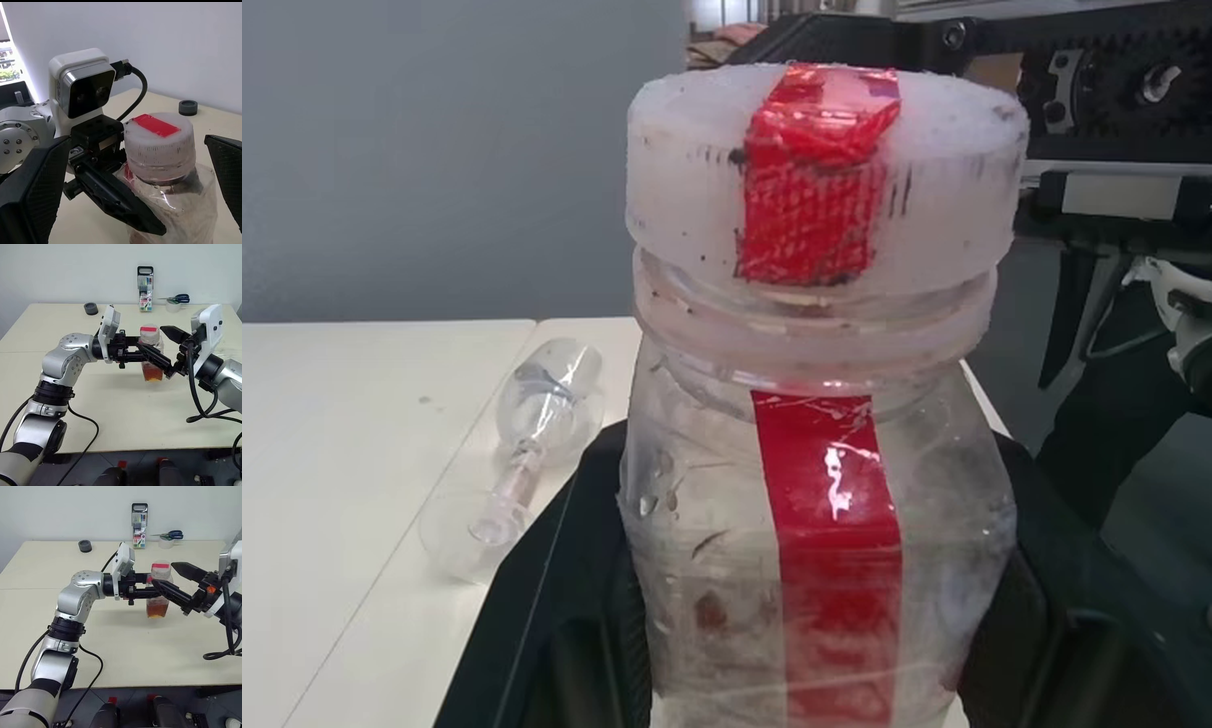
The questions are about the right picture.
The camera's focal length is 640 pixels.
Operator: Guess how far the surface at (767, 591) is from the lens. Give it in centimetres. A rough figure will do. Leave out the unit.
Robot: 6
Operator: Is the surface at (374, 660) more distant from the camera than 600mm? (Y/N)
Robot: N.
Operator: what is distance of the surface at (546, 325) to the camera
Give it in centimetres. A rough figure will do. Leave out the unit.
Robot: 61
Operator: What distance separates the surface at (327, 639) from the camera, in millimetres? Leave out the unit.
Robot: 309
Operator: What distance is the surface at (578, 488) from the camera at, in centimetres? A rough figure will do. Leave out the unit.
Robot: 7
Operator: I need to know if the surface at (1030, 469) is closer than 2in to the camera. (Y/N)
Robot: N.
